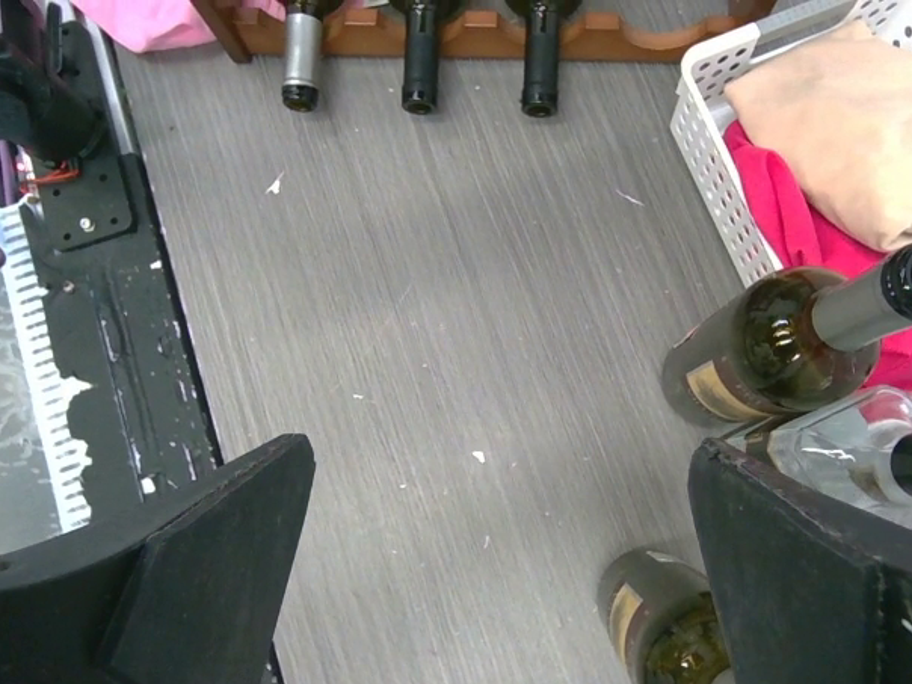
The wine bottle located at (536, 109), left or right of the fingertips, and how much (centimeters)? No need to be exact. Tell me briefly.
For the wine bottle located at (536, 109): 3 centimeters right.
Compute the distance along the gripper's forward axis from the finger tips to the wine bottle located at (536, 109). (in centimeters) No need to be exact. Tell me briefly.
41 centimeters or so.
